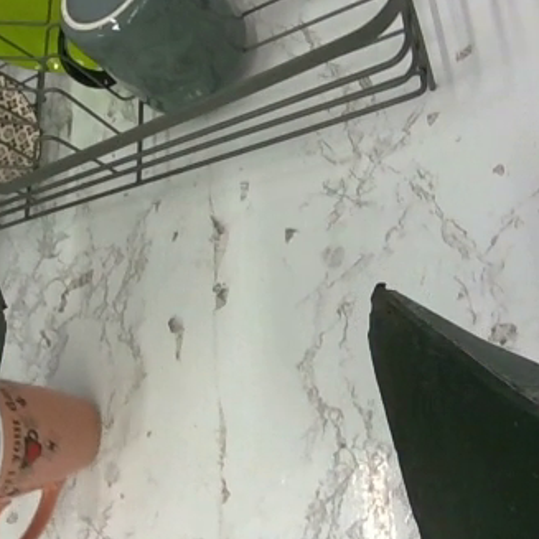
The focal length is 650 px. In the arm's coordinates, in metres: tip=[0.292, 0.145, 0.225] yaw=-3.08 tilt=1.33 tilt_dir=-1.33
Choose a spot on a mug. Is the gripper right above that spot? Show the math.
Mug: pixel (162, 17)
Spot straight below the gripper: (439, 399)
Offset right in the image ≈ -0.093 m
Offset up in the image ≈ 0.206 m
Image right, in the arm's axes = (cos(yaw), sin(yaw)) = (cos(-3.08), sin(-3.08)) = (-0.998, -0.062)
Image up, in the arm's axes = (-sin(yaw), cos(yaw)) = (0.062, -0.998)
Move = offset right × image right + offset up × image up = -0.093 × (-0.998, -0.062) + 0.206 × (0.062, -0.998) = (0.106, -0.200) m
Goal = tip + move = (0.292, 0.145) + (0.106, -0.200) = (0.398, -0.055) m
Distance to move = √(0.106² + (-0.200)²) = 0.226 m
Lined up (within 0.02 m)? 0.226 ≥ 0.02, so no
